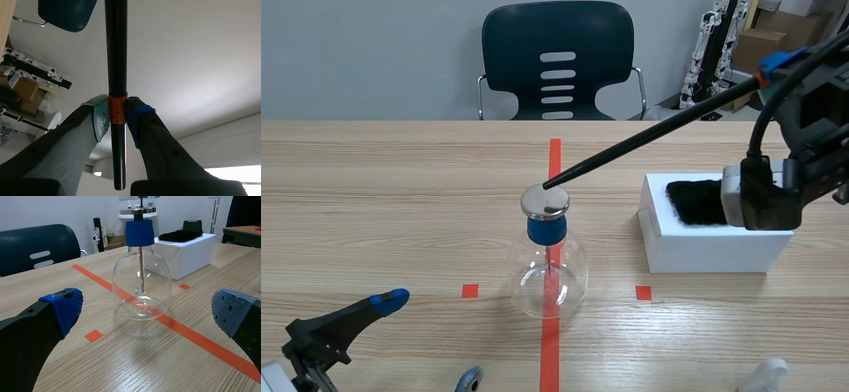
Question: Depth reading at point (136, 151) in feet? A rough figure will do.
Answer: 9

Question: depth of point (150, 98)
I need it in feet. A rough figure will do.
Answer: 6

Question: Depth of point (208, 153) from the viewer in feet? A rough figure will do.
Answer: 6

